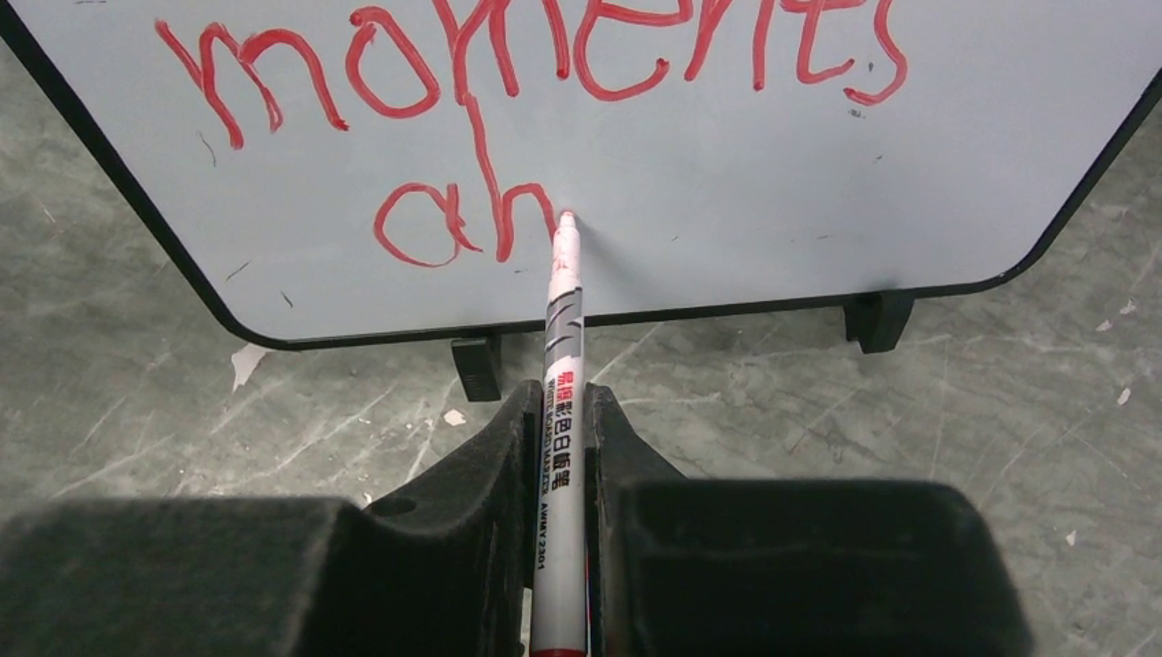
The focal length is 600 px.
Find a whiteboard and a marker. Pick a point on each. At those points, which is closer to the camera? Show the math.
Whiteboard: at (881, 174), depth ~ 17.7 cm
Marker: at (558, 568), depth ~ 10.6 cm
Compare the depths: 10.6 < 17.7
Closer: marker
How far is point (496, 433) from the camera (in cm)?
11.4
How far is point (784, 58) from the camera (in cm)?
14.8
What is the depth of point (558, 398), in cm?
13.7
